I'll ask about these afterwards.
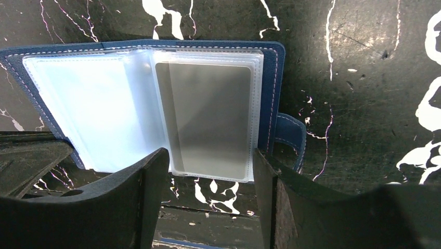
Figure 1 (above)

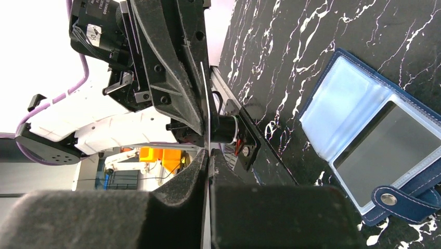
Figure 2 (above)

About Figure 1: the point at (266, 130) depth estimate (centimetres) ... 14
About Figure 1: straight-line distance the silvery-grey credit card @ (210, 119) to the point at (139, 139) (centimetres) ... 5
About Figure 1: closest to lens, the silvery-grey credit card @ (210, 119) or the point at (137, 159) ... silvery-grey credit card @ (210, 119)
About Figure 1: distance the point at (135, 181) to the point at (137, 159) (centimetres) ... 8
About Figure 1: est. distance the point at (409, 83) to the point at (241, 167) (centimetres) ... 10
